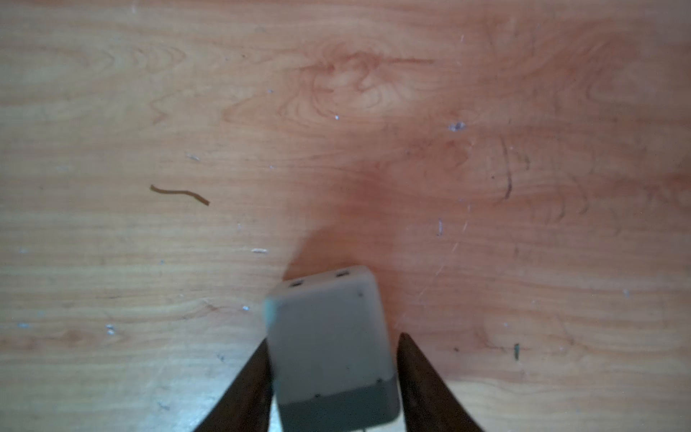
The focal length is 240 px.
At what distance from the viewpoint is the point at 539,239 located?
106 millimetres

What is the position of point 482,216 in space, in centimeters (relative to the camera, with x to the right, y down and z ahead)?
(6.4, 0.2, 10.7)

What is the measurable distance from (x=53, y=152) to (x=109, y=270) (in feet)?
0.181

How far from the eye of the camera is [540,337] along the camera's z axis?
0.104m

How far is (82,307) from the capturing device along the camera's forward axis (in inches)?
4.09

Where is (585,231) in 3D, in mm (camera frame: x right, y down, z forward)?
(109, 9, 106)

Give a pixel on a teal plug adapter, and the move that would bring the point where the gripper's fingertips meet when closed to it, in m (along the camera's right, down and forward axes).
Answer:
[328,329], offset (-0.004, -0.014, -0.015)

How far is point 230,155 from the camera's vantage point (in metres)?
0.107

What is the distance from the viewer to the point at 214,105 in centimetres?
10.8

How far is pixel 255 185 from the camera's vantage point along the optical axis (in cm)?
10.7

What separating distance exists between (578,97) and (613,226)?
56 millimetres

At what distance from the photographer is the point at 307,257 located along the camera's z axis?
0.345ft

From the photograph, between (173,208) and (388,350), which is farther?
(173,208)

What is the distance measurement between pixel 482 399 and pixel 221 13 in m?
0.197

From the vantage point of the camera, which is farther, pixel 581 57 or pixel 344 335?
pixel 581 57

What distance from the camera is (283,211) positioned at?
0.106 m

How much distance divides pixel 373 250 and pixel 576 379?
10.1 centimetres
